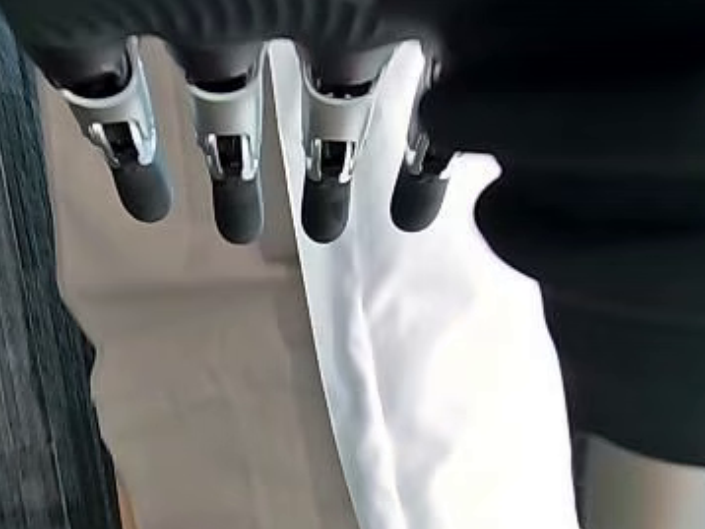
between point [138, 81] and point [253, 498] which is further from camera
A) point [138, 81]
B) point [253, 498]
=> B
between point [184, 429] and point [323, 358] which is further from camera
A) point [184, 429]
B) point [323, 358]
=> A
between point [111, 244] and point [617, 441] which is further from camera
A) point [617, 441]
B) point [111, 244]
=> B
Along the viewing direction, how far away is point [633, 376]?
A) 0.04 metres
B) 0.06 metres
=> B
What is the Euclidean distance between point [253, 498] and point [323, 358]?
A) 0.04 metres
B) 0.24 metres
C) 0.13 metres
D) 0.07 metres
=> C
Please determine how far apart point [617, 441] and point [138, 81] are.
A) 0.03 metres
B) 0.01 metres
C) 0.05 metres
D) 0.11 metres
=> D
